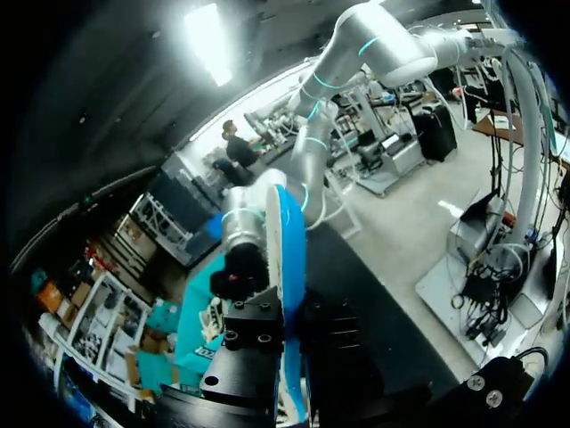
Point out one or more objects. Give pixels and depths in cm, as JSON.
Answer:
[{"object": "insole", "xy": [290, 259], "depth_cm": 9.0}]

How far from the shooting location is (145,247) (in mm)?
3349

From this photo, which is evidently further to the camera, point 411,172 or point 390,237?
point 411,172

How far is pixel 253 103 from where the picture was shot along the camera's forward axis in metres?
4.060

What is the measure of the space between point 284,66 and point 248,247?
5019mm

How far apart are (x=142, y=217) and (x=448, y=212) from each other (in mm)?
5277

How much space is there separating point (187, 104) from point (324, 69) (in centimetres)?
464.2

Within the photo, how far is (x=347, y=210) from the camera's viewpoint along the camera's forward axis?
153.6 centimetres

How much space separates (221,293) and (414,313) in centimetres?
105.3

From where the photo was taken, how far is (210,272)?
2.415 feet

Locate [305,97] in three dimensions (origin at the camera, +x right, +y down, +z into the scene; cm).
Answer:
(3.9, -31.7, 41.9)

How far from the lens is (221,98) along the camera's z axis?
12.287ft

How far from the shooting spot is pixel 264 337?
0.068 metres

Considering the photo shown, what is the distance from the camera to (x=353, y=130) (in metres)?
2.829

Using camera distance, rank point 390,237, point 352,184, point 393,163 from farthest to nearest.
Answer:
1. point 352,184
2. point 393,163
3. point 390,237

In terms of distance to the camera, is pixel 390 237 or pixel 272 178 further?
pixel 390 237

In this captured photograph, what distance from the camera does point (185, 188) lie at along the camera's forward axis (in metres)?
1.622

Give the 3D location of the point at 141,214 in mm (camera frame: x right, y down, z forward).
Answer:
(-3525, -108, 3432)
